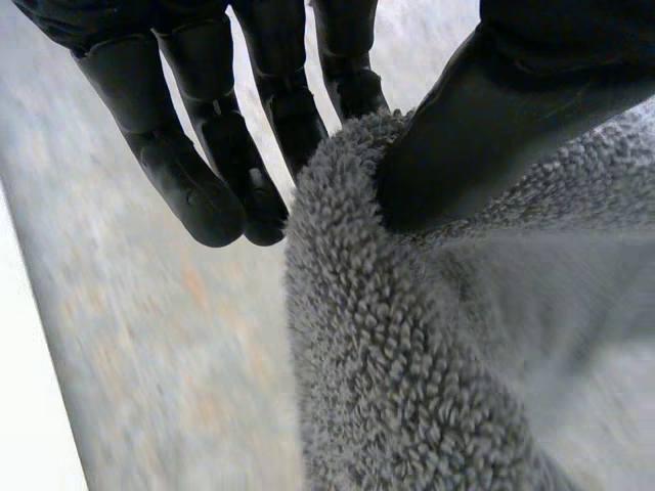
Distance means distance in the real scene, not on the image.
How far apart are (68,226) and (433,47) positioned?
687mm

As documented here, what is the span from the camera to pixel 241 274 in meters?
0.607

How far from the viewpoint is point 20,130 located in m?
0.664

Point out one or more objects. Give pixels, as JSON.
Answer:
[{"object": "towel", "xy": [408, 358]}]

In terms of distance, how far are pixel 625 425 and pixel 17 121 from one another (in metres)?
1.053

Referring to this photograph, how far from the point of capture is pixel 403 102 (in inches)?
27.11

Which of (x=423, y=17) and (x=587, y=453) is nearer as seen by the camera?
(x=587, y=453)

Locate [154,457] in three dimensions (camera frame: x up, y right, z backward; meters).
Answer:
(-0.284, -0.237, -0.542)

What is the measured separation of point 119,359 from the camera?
57.3 centimetres

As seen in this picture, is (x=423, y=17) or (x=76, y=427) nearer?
(x=76, y=427)

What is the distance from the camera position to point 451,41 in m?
0.722

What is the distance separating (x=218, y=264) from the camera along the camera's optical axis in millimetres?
610

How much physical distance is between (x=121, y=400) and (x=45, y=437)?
0.300 ft

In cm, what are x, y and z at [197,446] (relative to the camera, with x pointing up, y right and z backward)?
(-27.1, -18.0, -54.6)

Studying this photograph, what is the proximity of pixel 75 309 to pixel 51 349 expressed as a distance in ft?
0.204

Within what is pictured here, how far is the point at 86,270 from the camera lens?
0.606 m

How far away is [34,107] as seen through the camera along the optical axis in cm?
67.5

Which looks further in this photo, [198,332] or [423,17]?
[423,17]
